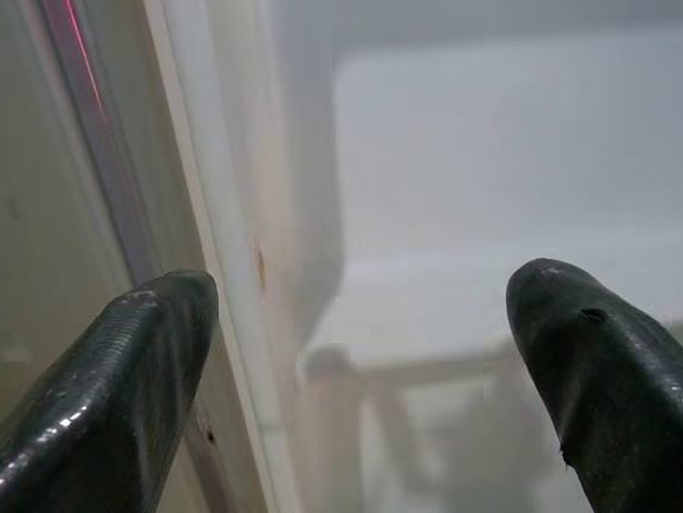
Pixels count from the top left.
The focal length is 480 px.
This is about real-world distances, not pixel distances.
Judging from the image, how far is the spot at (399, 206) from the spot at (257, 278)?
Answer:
108 mm
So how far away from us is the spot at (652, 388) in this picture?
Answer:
61 mm
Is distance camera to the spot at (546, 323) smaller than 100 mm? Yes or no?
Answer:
yes
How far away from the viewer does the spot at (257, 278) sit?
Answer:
150 mm
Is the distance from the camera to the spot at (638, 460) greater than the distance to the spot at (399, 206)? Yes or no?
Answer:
no
